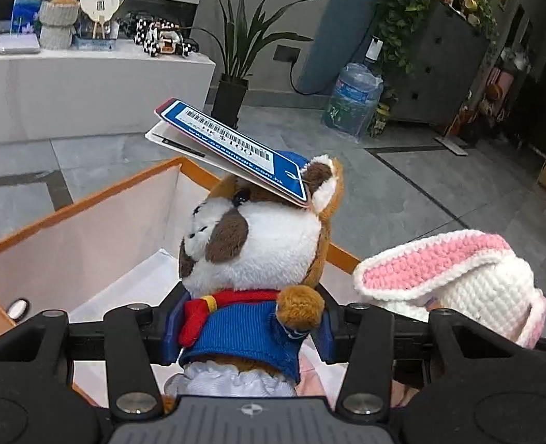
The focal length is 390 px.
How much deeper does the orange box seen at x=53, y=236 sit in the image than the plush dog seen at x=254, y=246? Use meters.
about 0.099 meters
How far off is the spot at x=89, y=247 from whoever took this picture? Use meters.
about 0.265 meters
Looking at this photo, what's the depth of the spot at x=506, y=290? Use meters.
about 0.159 meters
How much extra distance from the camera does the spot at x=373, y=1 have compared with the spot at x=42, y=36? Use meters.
about 1.009 meters
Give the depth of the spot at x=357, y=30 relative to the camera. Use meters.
about 2.138 meters
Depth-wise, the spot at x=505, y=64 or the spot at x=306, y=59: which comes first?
the spot at x=306, y=59
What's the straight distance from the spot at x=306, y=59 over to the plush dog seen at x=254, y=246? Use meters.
about 2.168 meters
